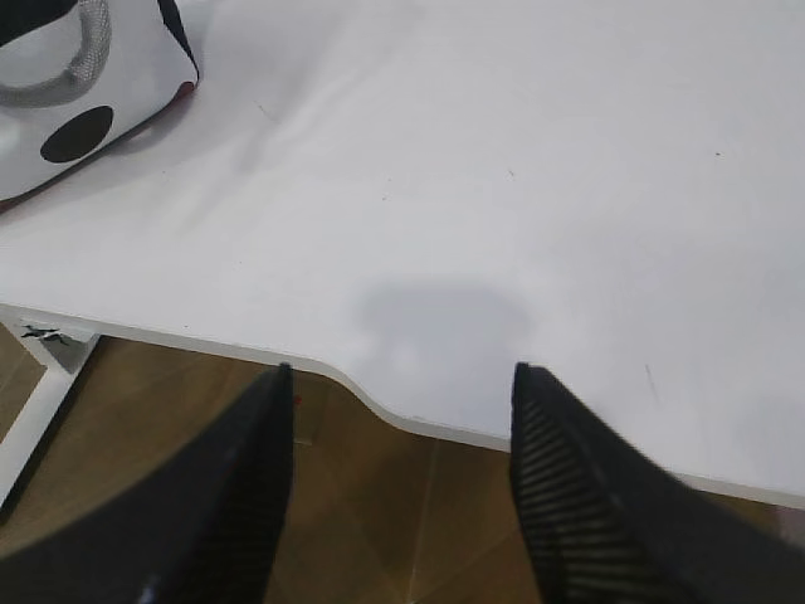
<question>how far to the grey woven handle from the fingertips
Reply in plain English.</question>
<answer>The gap is 12.4 inches.</answer>
